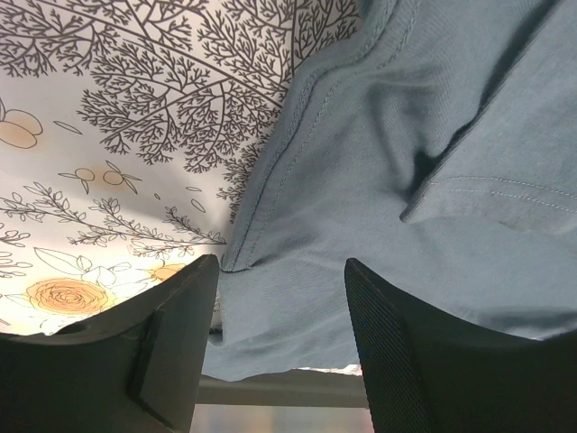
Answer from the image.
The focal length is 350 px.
how far away is the shirt at x=433, y=117 from the spot at pixel x=316, y=209
(in inches)
2.3
Which would the camera see as farther away: the spot at pixel x=316, y=209 or the spot at pixel x=376, y=90?
spot at pixel x=316, y=209
How far is the spot at pixel x=565, y=228 from where the picture was taken? (in inches)
6.0
Which object lies further away from the lens, the spot at pixel x=560, y=199 or the shirt at x=433, y=117?
spot at pixel x=560, y=199
Need the closer of the spot at pixel x=263, y=202 and the spot at pixel x=311, y=78 to the camera.
spot at pixel x=311, y=78
